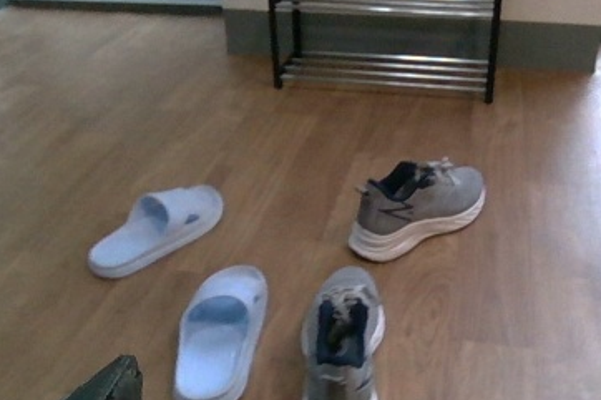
Query: Going by the picture, should the grey sneaker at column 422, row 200 be shifted left or right to make it less off-centre?
Result: left
Query: Sweeping your eyes across from the left edge, would the grey sneaker be seen after or before the midpoint?
Result: after
